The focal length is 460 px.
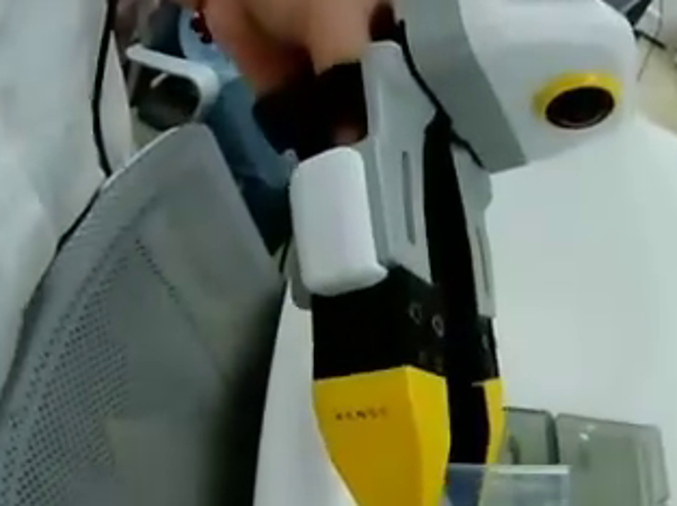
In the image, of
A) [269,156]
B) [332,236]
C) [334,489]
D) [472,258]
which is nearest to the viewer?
[332,236]

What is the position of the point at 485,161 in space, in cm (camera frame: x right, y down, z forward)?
(5.2, -3.5, 16.2)

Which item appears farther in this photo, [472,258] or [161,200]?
[161,200]

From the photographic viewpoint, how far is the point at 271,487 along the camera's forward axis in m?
0.266

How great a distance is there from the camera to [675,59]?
355.4cm

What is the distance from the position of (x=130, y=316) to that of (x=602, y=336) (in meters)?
0.392

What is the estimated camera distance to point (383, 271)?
0.336 feet

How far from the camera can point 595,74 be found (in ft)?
0.361

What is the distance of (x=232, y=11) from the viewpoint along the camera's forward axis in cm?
15.8

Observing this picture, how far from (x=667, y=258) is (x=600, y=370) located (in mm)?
235

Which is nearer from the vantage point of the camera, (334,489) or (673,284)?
(334,489)

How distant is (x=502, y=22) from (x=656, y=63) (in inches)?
182.72

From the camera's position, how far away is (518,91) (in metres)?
0.122

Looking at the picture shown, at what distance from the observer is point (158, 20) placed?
91.1cm

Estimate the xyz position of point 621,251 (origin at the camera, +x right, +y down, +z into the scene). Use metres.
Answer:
(0.318, -0.013, 0.452)

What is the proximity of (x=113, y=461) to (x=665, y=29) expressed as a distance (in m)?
5.381

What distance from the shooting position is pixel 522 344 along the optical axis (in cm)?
35.6

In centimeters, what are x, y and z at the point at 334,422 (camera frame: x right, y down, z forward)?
(-0.2, 3.9, 10.3)

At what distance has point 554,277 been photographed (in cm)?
40.9

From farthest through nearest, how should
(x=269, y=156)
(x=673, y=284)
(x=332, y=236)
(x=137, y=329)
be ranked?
(x=269, y=156) > (x=673, y=284) > (x=137, y=329) > (x=332, y=236)

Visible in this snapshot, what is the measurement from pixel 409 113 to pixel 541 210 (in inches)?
15.71

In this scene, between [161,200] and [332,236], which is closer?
[332,236]

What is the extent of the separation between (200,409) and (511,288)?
28.3cm
